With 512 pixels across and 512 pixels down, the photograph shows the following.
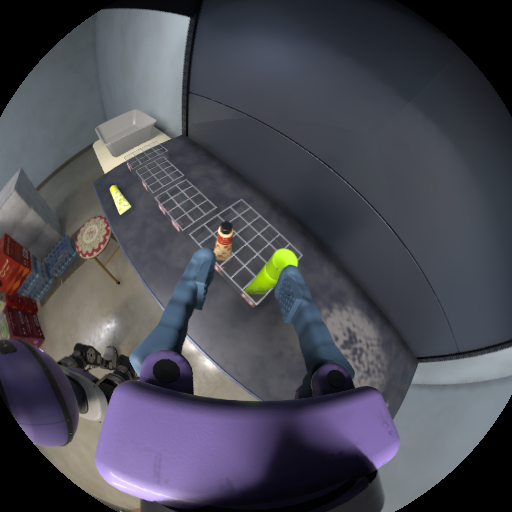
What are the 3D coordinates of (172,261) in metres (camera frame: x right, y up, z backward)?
(-0.165, -0.011, -0.321)

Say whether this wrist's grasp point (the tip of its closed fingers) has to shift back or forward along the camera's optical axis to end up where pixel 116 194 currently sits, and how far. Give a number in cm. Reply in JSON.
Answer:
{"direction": "forward", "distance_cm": 19.1}

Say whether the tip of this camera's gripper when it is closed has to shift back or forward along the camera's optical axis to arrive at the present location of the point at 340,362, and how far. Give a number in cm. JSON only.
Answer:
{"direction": "back", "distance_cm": 7.0}

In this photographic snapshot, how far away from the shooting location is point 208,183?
0.420 meters

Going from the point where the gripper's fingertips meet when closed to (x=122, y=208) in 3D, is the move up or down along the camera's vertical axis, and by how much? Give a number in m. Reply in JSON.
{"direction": "up", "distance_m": 0.129}

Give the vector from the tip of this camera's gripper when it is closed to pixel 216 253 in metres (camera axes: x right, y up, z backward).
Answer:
(-0.064, 0.018, -0.176)

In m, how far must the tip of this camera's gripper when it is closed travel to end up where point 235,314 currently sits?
0.202

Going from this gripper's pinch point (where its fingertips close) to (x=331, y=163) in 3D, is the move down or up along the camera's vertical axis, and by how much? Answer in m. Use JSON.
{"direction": "up", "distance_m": 0.189}

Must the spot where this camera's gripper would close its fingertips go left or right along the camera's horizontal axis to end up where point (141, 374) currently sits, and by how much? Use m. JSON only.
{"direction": "left", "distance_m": 0.029}

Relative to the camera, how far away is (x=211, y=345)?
0.278 m

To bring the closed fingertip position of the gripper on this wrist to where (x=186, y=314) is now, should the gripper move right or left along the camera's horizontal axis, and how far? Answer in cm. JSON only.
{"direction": "left", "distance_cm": 2.5}

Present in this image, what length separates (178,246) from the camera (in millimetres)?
336

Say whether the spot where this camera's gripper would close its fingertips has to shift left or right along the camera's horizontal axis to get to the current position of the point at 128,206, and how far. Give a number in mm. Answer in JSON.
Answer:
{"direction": "left", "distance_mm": 303}

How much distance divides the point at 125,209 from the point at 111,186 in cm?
9.5

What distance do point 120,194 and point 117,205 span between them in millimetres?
32

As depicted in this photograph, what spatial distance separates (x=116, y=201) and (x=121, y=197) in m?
0.016

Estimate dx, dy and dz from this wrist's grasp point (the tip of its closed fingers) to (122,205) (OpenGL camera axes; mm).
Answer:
(-319, 137, -195)

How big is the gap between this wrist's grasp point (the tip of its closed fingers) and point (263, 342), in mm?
222

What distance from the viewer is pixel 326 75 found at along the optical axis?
6.26 inches

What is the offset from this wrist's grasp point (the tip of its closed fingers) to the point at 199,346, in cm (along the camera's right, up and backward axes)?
(-9.3, -14.7, -13.7)
